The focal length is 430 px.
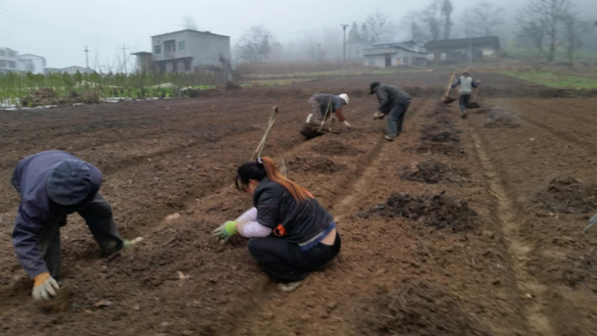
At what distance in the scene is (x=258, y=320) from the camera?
3.30 meters

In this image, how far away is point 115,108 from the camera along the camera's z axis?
17906 mm

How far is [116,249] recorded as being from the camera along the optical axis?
4195 millimetres

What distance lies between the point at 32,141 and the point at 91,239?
6.31m

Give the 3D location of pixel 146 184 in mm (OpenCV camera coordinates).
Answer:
(-2272, 249, 6461)

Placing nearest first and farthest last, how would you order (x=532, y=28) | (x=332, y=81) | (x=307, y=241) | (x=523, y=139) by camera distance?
1. (x=307, y=241)
2. (x=523, y=139)
3. (x=332, y=81)
4. (x=532, y=28)

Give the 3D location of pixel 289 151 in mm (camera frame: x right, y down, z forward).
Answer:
(-198, -374, 9711)

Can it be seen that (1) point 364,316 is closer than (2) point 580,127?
Yes

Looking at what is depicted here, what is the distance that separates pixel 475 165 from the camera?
8273 mm

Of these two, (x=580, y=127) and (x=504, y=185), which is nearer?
(x=504, y=185)

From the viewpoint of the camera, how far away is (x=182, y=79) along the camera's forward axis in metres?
31.5

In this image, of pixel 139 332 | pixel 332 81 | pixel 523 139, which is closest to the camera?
pixel 139 332

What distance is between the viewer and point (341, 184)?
6887 millimetres

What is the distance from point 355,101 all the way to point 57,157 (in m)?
20.6

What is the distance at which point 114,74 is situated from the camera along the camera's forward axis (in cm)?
2588

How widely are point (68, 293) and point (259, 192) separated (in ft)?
5.26

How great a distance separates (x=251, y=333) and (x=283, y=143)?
7.31 m

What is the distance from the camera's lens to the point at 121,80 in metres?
25.1

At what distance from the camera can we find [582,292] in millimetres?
3564

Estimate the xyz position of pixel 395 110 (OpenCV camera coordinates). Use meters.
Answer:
(2.47, -1.47, 10.99)

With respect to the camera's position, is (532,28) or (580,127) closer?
(580,127)

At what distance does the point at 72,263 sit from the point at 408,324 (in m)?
3.08

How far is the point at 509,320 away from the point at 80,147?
8.64m
